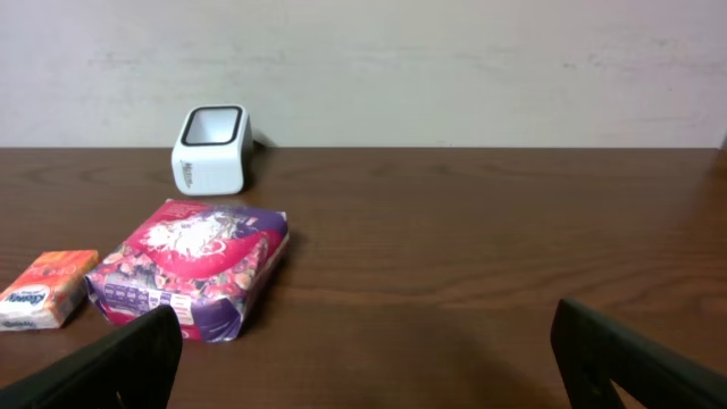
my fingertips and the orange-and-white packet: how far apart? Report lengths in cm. 32.5 centimetres
